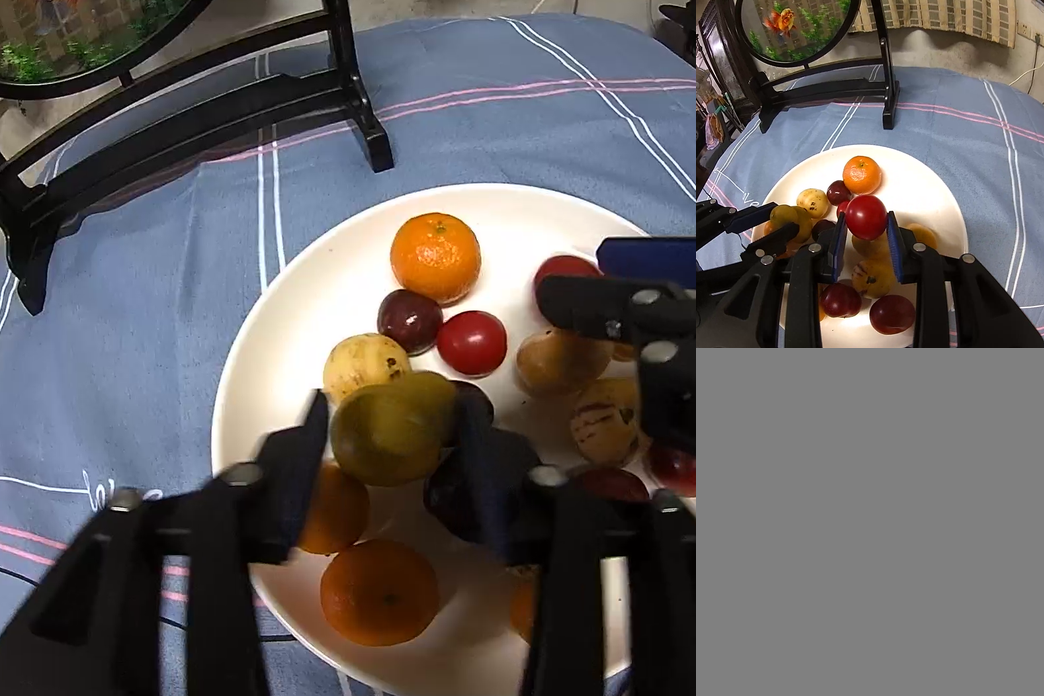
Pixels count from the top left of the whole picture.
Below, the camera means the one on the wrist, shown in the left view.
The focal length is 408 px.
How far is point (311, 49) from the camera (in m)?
0.424
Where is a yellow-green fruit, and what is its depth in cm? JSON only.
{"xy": [394, 438], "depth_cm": 13.0}
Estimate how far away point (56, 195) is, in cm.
27.0
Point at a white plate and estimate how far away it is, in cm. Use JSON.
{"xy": [274, 352], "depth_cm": 18.9}
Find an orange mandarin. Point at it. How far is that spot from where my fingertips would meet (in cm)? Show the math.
Where the fingertips would meet: at (392, 399), depth: about 13.1 cm
Orange mandarin: at (435, 256), depth: about 18.9 cm
Ahead = object depth - fingertip depth = 18.9 - 13.1 = 5.8 cm
Right of the fingertips: about 2.0 cm
Down from the fingertips: about -5.3 cm
Distance = sqrt(ahead^2 + right^2 + down^2) = sqrt(5.8^2 + 2.0^2 + (-5.3)^2) = 8.1 cm
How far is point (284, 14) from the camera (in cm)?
73.9
